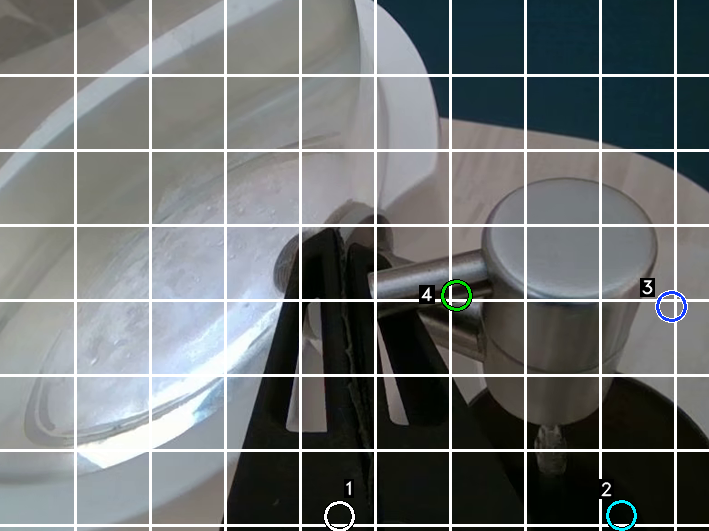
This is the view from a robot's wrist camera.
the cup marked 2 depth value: 7.3 inches
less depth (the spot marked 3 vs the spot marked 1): the spot marked 1
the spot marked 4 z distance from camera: 4.0 inches
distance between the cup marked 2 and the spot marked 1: 5.8 inches
